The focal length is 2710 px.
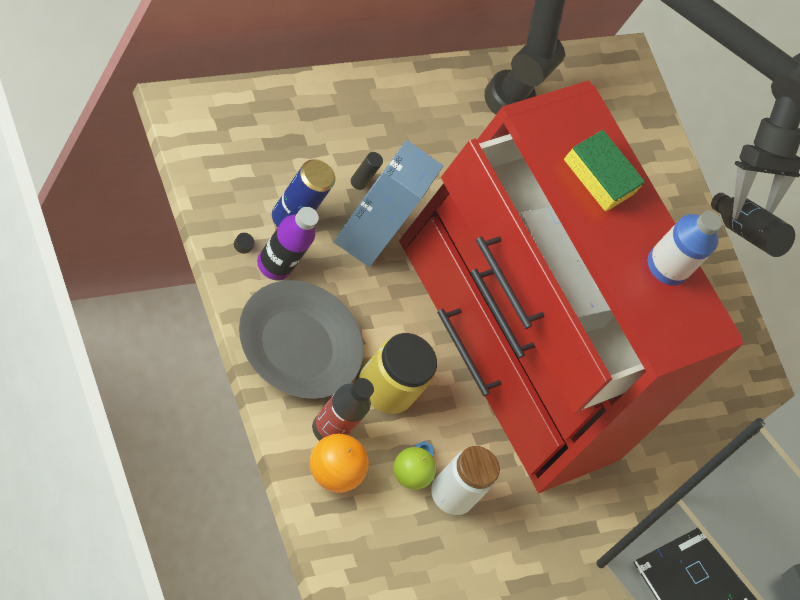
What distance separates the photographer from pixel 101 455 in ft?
11.579

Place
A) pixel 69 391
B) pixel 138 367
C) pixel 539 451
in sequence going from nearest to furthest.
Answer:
pixel 69 391
pixel 539 451
pixel 138 367

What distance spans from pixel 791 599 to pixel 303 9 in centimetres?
114.3

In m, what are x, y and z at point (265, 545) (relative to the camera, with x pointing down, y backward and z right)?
(0.423, -4.671, -0.232)

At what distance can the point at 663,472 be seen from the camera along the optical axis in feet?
13.161

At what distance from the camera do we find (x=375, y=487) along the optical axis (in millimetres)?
3814

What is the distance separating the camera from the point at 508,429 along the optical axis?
12.817ft

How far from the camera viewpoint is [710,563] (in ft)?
12.930

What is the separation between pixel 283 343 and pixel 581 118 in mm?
533

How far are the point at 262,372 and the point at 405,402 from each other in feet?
0.686

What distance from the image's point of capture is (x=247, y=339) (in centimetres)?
382.9

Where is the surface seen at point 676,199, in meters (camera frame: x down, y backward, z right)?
(-0.158, -4.266, 0.436)

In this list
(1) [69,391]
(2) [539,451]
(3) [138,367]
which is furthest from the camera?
(3) [138,367]

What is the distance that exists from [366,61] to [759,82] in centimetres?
165.2

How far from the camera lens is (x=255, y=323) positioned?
3.853 metres

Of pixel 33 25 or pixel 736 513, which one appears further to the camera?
pixel 33 25

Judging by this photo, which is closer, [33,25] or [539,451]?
[539,451]

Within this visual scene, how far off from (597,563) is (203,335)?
3.838 ft

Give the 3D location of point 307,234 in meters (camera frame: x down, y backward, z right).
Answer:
(-0.092, -3.822, -0.131)

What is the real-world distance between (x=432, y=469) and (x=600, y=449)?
0.244 meters

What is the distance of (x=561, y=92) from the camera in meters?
3.765

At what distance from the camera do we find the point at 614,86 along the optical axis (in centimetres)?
432.7
